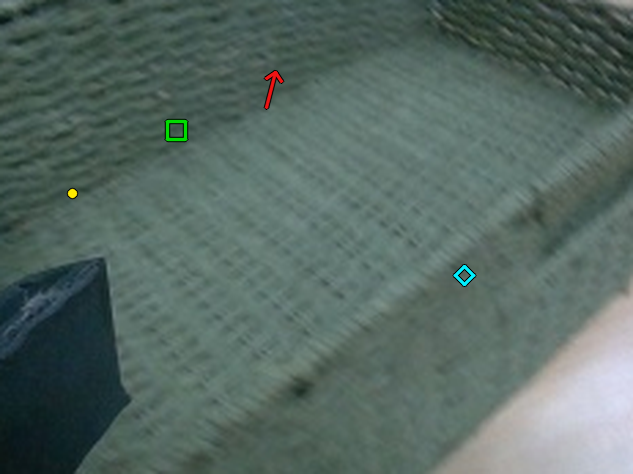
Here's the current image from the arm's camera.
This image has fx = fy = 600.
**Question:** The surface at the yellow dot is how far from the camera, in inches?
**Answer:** 14.3

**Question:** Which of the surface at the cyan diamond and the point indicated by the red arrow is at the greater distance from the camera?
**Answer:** point indicated by the red arrow

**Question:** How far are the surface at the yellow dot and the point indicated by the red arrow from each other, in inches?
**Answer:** 6.1

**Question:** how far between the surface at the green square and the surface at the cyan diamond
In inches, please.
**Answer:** 10.7

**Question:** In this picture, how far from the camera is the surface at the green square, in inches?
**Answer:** 15.3

